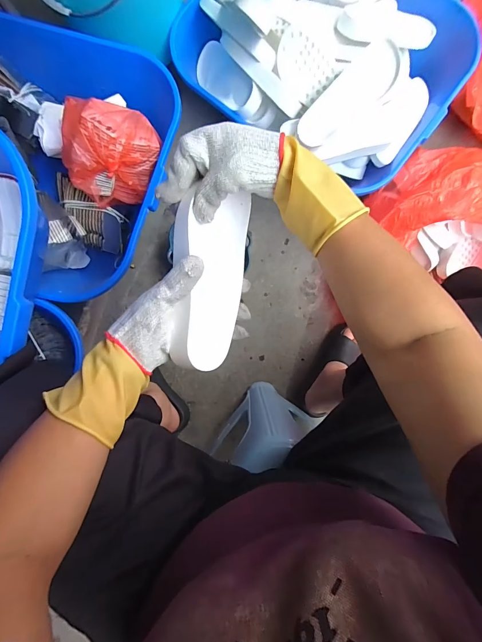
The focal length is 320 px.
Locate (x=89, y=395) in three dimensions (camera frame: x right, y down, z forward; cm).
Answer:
(-14.9, 7.4, 31.7)

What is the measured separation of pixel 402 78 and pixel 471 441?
89.8cm

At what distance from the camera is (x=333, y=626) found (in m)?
0.170

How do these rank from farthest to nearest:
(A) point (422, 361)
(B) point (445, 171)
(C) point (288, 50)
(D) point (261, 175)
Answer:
(B) point (445, 171) > (C) point (288, 50) > (D) point (261, 175) > (A) point (422, 361)

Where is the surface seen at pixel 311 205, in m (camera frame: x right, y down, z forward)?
(0.069, -0.114, 0.316)

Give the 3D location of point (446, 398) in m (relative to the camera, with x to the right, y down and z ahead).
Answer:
(0.151, 0.057, 0.235)

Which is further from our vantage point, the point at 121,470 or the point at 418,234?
the point at 418,234

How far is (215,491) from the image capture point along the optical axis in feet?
1.371

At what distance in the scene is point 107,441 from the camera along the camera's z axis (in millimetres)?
333

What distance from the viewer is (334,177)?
0.329 m

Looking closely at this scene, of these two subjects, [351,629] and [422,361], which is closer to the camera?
[351,629]

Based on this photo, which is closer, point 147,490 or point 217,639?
point 217,639

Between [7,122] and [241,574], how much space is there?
2.977 feet

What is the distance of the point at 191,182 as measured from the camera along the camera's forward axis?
36.3 cm

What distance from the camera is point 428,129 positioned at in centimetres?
71.5

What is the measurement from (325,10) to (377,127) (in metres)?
0.264

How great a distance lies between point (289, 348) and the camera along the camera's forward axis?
2.799 ft

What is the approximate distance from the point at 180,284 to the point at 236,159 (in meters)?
0.139

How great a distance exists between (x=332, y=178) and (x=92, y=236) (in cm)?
54.4

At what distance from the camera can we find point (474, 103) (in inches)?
31.49

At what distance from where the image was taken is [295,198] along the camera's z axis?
0.326m

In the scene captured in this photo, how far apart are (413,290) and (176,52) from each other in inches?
31.01

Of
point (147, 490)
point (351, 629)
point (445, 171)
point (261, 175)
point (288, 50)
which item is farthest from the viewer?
point (445, 171)
